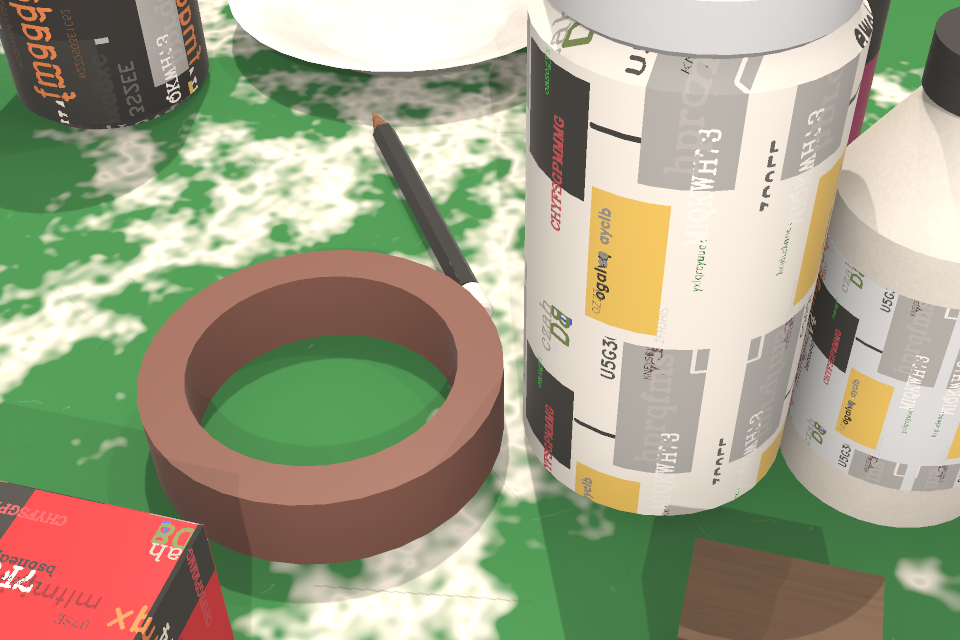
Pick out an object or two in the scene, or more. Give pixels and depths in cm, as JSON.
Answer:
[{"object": "pencil", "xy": [426, 211], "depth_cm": 41.3}]

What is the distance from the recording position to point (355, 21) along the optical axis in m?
0.53

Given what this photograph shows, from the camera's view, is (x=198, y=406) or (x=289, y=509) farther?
(x=198, y=406)

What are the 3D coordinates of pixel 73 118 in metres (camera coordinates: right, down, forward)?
(-0.156, -0.077, 0.461)

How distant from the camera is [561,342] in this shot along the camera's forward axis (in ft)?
0.96

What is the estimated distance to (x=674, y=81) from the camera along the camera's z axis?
23.2 cm

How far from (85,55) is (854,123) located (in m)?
0.28

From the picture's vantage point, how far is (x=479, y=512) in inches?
12.80

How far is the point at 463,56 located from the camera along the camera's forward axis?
494mm

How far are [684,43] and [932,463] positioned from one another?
13.8cm

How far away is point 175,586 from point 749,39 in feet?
0.50

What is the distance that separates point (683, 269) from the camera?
260 millimetres

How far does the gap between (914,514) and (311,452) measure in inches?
6.50

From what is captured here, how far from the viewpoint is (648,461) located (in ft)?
0.99

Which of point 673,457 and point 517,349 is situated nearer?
point 673,457

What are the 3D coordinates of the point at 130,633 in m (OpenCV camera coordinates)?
(-0.065, 0.058, 0.222)

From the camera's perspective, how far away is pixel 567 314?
0.28m

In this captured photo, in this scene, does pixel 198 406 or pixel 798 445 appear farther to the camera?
pixel 198 406
